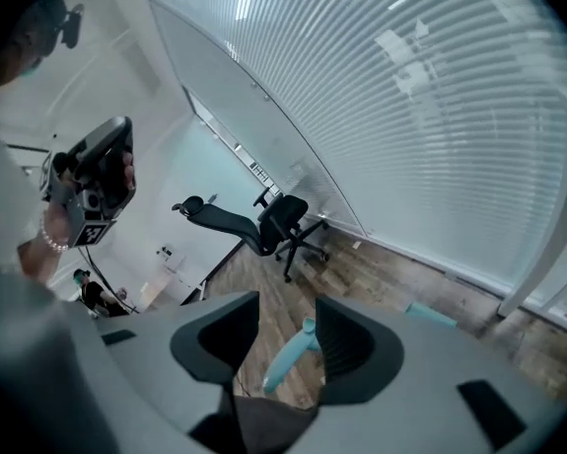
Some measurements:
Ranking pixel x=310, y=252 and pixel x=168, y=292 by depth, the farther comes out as pixel x=168, y=292.
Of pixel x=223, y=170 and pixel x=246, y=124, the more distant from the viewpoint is pixel x=223, y=170.
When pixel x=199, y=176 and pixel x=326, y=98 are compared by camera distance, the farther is pixel x=199, y=176.
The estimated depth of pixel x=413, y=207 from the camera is 0.49 m.
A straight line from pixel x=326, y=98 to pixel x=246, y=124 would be 0.84 m long.
